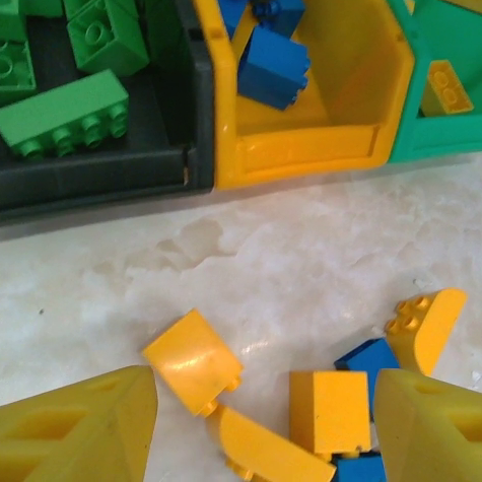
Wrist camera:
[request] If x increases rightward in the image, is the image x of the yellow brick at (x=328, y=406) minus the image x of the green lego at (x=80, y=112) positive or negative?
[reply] positive
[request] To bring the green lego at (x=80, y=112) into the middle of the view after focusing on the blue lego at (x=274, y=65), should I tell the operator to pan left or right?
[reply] left
